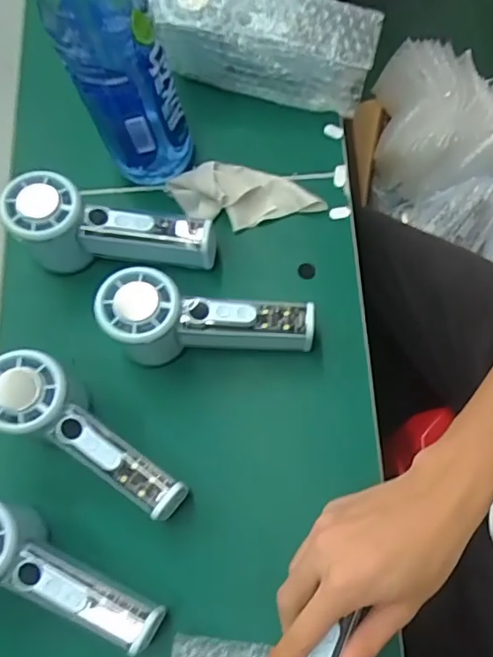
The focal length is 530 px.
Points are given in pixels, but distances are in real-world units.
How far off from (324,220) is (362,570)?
30.3cm

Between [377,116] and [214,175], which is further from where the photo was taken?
[377,116]

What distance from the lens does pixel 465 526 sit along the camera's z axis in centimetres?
28.8

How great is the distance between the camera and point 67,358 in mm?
456

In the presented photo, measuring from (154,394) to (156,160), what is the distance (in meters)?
0.196

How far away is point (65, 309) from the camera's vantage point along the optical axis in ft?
1.551

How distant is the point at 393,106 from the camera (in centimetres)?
91.5

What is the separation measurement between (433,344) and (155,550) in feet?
1.173

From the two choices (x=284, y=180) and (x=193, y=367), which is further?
(x=284, y=180)

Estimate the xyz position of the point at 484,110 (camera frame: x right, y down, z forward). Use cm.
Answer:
(36.4, -32.4, 82.3)

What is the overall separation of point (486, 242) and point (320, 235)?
426 mm

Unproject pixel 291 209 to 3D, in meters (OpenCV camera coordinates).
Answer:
(0.042, -0.099, 0.481)

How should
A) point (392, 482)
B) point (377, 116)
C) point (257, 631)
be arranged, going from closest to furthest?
point (392, 482), point (257, 631), point (377, 116)

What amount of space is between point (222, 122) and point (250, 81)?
0.137ft

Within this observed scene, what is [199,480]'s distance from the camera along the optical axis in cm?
41.1

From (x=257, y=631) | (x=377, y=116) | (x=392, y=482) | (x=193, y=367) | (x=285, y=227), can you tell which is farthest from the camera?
(x=377, y=116)

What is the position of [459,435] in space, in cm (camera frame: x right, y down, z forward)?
(13.5, 6.8, 31.7)

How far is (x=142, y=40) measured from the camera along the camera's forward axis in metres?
0.404

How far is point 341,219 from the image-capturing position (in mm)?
474

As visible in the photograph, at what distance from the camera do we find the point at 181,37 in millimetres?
506

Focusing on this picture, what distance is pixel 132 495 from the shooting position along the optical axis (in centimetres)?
36.9

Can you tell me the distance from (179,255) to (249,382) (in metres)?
0.118

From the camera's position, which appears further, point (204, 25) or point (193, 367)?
point (204, 25)
